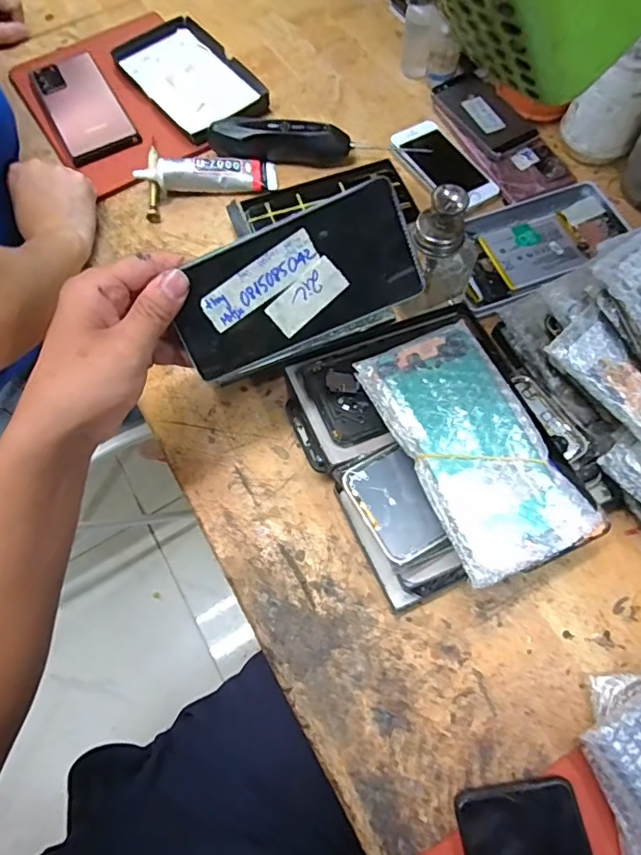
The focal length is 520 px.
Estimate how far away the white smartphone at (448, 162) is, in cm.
54.5
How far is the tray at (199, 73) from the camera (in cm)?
60.0
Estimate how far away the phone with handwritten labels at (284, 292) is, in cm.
32.6
